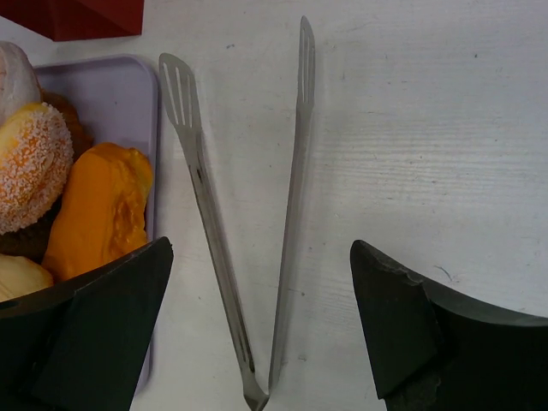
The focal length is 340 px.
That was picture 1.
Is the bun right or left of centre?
left
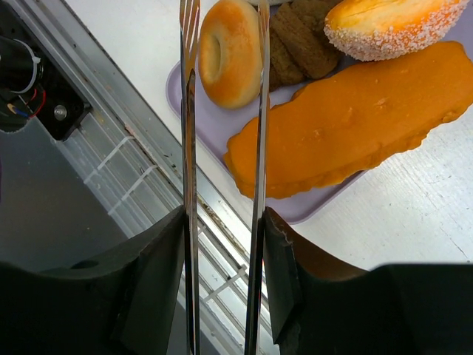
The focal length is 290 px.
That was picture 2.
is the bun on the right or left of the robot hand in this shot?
right
